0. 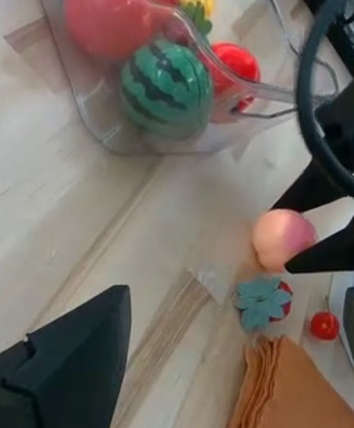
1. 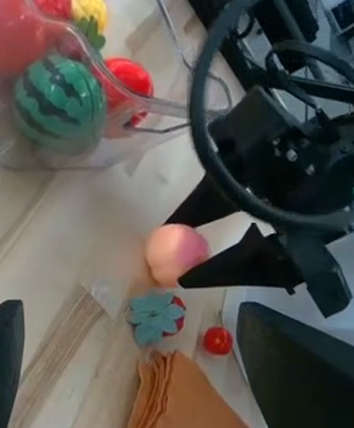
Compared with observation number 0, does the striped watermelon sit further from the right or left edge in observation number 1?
right
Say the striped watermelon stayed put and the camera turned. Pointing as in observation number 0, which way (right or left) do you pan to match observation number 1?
right
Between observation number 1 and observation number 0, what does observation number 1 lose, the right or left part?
left
